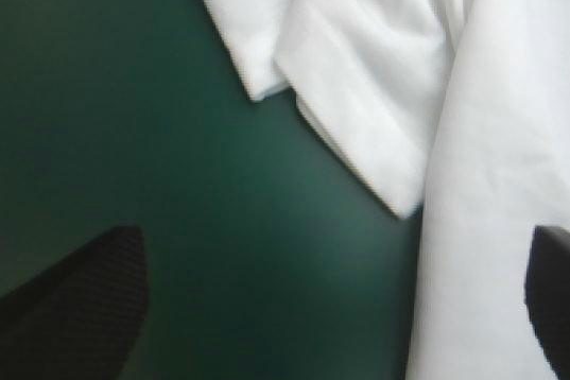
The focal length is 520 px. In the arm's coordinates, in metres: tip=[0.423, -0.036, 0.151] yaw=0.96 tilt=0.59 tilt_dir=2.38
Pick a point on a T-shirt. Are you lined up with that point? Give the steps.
T-shirt: pixel (478, 47)
Spot straight below the gripper: (321, 256)
Offset right in the image ≈ 0.066 m
Offset up in the image ≈ 0.080 m
Image right, in the arm's axes = (cos(yaw), sin(yaw)) = (cos(0.96), sin(0.96)) = (0.574, 0.819)
Image up, in the arm's axes = (-sin(yaw), cos(yaw)) = (-0.819, 0.574)
Move = offset right * image right + offset up * image up = 0.066 * (0.574, 0.819) + 0.080 * (-0.819, 0.574) = (-0.028, 0.100) m
Goal = tip + move = (0.423, -0.036) + (-0.028, 0.100) = (0.395, 0.064) m
Distance to move = sqrt((-0.028)^2 + 0.100^2) = 0.104 m
Lined up (within 0.02 m)? 0.104 >= 0.02, so no
